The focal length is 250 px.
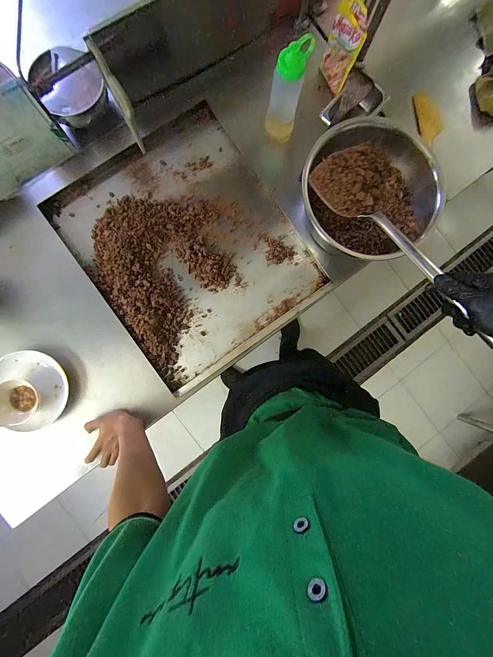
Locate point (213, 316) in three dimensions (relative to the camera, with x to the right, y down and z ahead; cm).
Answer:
(-8.5, -3.4, 69.2)

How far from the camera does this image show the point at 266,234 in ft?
2.315

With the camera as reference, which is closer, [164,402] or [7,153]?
[7,153]

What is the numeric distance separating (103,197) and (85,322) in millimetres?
340

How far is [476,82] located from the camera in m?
0.762

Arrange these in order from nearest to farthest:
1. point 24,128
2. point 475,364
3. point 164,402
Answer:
point 24,128
point 164,402
point 475,364

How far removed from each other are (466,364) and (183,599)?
1.973m

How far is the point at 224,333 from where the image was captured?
689 mm

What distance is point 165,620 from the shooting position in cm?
19.1

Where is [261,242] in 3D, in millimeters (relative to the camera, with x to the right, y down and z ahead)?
(44, -240, 705)

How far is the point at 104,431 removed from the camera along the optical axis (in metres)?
0.637

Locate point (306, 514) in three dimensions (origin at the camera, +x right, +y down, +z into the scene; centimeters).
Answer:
(5.3, 16.4, 22.3)

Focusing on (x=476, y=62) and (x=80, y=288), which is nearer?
(x=80, y=288)

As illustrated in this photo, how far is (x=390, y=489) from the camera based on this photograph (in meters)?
0.255

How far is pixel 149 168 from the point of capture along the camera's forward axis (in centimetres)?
70.2

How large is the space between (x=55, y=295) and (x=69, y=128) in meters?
0.463

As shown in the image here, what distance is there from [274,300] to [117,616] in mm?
607

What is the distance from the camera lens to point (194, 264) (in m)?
0.685

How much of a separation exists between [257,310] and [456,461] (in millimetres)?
1706

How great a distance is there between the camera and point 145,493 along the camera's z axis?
421 mm

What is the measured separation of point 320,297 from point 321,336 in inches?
38.34

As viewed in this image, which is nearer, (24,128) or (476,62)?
(24,128)

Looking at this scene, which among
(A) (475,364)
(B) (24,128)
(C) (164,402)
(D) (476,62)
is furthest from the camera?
(A) (475,364)
